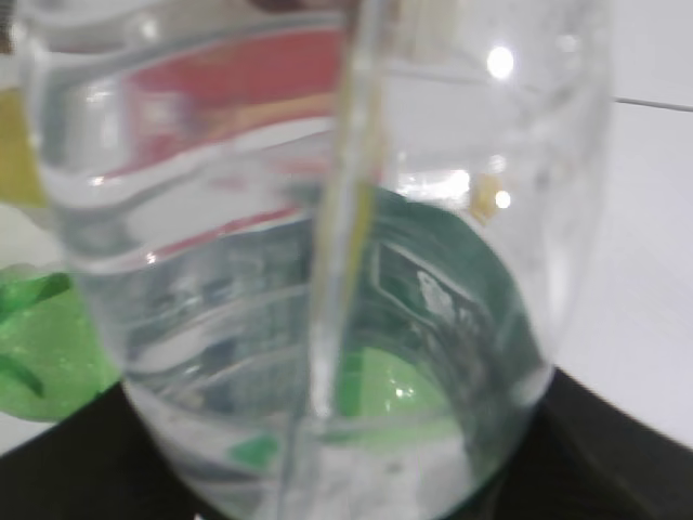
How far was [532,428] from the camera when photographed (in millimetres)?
83

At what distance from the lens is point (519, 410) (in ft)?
0.29

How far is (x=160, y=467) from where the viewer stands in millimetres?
81

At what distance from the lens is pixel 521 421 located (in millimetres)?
88

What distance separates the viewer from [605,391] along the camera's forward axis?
0.919 ft

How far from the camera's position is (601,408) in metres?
0.08

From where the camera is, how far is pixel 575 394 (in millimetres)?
84

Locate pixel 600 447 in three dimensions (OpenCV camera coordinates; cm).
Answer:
(3.3, 2.7, 6.9)

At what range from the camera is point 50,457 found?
6.7 cm

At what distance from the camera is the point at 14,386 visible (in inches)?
7.86

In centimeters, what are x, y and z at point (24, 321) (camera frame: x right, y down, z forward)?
(-12.2, 3.0, 20.1)

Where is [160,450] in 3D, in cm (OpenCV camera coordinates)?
(-2.8, 3.2, 8.1)

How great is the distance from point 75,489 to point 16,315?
0.553 ft
